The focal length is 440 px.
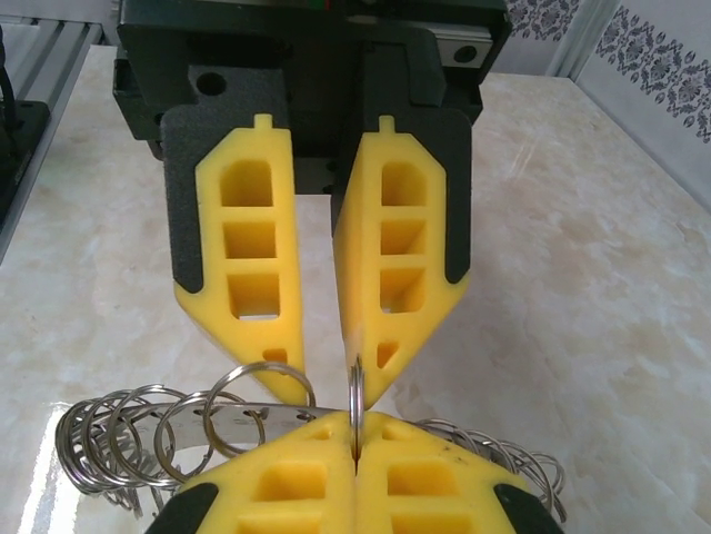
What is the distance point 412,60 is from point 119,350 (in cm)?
26.8

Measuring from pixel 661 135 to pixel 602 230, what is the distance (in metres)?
0.27

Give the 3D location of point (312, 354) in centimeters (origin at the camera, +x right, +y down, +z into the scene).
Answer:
(-3.0, 5.7, 30.5)

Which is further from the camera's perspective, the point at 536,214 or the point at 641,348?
the point at 536,214

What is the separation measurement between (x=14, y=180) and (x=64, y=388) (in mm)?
208

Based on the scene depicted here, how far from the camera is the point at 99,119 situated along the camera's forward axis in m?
0.44

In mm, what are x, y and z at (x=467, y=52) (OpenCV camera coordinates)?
(30, -59, 118)

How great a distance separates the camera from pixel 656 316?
38.3 cm

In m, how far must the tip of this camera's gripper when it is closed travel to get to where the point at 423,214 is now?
0.05

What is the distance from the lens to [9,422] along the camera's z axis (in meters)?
0.25

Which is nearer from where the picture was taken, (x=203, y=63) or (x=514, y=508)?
(x=514, y=508)

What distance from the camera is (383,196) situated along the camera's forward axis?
106 millimetres

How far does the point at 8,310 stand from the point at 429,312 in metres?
0.32

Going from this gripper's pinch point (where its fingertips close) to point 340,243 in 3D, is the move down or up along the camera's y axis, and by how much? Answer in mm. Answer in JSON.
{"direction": "up", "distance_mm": 44}

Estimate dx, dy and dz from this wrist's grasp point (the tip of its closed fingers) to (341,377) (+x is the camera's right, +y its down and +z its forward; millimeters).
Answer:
(-10, 36, 204)

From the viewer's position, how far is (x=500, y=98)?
0.62 metres

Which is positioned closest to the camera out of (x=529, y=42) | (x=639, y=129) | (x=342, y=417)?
(x=342, y=417)

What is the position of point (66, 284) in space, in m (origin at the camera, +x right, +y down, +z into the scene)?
(-0.207, 0.009, 0.310)

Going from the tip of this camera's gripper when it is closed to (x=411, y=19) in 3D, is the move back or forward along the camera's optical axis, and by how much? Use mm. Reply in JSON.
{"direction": "forward", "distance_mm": 17}

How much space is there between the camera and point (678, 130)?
0.58 m

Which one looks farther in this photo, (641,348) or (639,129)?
(639,129)

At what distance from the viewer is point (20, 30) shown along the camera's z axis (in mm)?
531

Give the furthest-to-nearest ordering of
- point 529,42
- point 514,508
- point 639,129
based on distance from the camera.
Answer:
point 529,42 > point 639,129 > point 514,508

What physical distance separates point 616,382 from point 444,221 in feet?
1.01

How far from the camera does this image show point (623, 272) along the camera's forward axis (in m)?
0.41

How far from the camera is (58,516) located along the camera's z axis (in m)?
0.22
